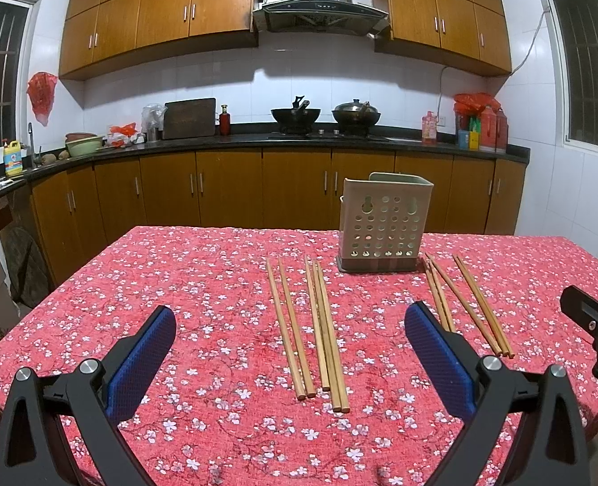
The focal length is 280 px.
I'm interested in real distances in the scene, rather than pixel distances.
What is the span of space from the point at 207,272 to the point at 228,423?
0.848 ft

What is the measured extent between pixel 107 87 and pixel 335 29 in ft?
6.379

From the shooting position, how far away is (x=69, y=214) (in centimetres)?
118.3

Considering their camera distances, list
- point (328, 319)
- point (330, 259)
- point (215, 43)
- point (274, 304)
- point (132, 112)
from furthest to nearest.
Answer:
point (132, 112) > point (215, 43) > point (330, 259) > point (274, 304) > point (328, 319)

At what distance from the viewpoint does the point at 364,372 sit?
0.241 meters

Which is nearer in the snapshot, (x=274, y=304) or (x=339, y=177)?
(x=274, y=304)

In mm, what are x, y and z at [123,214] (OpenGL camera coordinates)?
(-1139, 171, -1523)

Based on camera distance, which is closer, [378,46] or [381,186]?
[381,186]

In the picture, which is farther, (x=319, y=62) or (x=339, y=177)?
(x=319, y=62)

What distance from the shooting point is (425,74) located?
1.763 m

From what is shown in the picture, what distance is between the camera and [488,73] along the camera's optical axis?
1599mm

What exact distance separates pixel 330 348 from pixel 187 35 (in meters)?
1.898

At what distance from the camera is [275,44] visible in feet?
5.447

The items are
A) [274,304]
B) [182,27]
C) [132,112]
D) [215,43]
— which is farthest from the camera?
[132,112]

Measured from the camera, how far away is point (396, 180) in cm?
41.9

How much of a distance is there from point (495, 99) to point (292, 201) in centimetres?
194.9

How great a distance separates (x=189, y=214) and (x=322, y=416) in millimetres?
1541

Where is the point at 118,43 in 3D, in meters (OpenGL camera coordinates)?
(-1.261, 1.377, -1.232)

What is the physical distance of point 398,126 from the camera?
1.930 meters

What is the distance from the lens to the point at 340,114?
5.308 feet

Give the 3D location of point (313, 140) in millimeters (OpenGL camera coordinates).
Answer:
(82, 560, -1442)

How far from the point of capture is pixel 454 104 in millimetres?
1827

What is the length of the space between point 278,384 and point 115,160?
172.8cm
